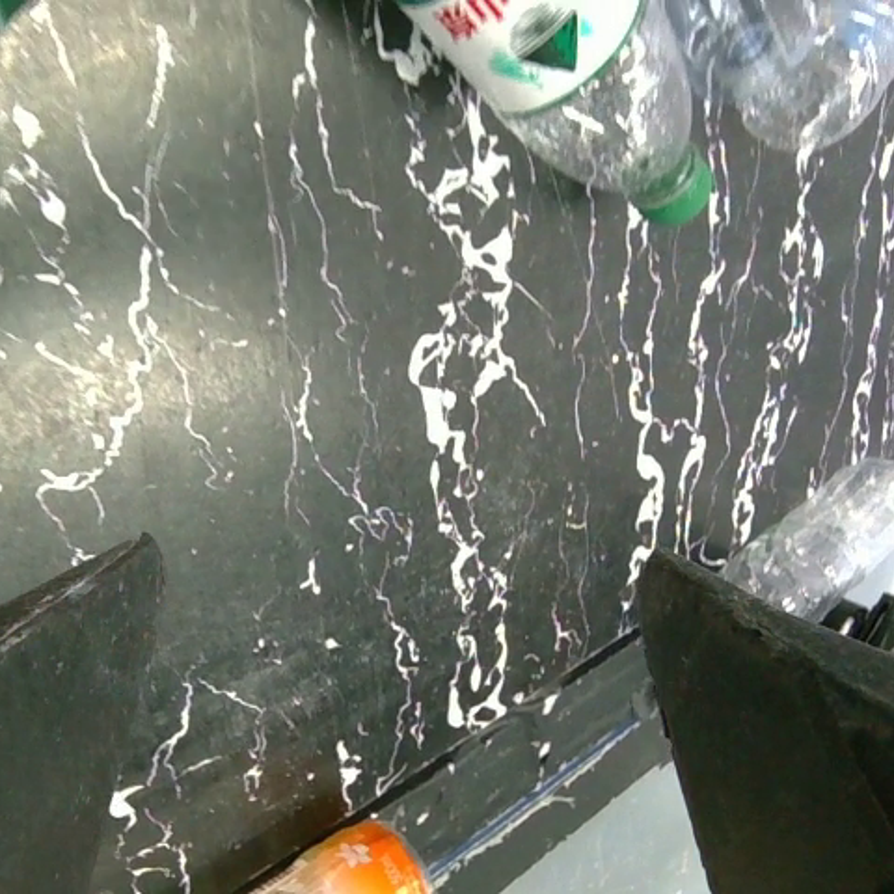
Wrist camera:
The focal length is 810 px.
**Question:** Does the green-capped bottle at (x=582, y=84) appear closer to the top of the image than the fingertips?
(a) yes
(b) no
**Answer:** a

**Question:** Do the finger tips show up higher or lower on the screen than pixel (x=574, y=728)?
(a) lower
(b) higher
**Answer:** b

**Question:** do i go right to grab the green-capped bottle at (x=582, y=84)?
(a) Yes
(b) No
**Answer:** a

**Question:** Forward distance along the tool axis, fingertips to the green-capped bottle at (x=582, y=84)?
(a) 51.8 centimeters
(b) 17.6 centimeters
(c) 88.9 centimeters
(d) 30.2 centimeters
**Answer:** b

